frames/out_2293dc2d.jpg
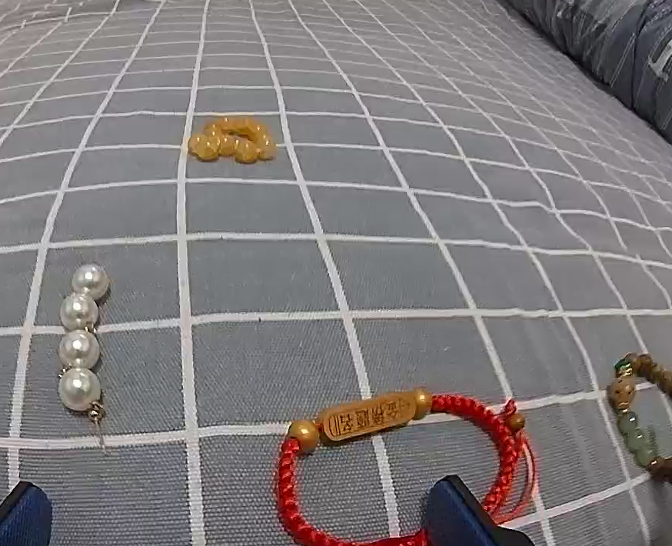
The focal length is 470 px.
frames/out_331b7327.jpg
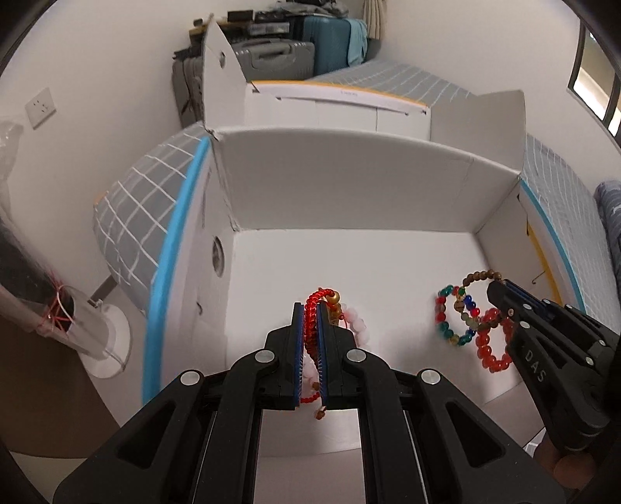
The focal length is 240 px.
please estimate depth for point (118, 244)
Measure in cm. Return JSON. {"answer_cm": 24.4}
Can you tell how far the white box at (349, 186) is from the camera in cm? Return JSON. {"answer_cm": 21.1}
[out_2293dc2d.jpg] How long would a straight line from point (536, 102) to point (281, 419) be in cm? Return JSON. {"answer_cm": 40.3}
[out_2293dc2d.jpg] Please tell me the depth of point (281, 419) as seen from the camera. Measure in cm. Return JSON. {"answer_cm": 11.9}
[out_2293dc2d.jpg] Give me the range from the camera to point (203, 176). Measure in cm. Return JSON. {"answer_cm": 19.0}
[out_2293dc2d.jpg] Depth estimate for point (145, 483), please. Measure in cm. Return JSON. {"answer_cm": 9.8}
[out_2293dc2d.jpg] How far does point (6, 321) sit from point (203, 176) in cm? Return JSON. {"answer_cm": 9.9}
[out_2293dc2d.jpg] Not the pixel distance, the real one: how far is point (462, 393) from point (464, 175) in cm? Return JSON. {"answer_cm": 13.7}
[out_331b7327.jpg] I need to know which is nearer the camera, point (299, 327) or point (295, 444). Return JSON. {"answer": "point (299, 327)"}
